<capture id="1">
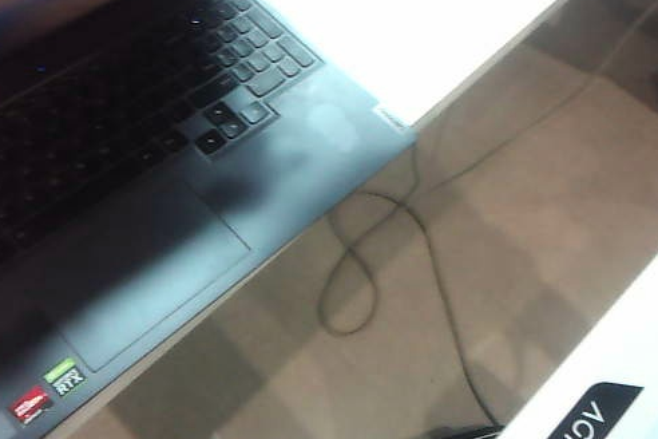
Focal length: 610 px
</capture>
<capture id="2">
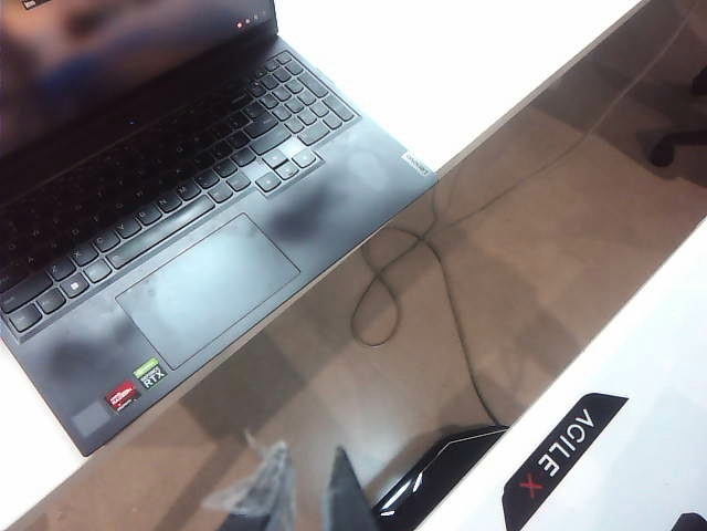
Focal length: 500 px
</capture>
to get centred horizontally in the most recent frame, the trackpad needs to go right.
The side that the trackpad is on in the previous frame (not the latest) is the left.
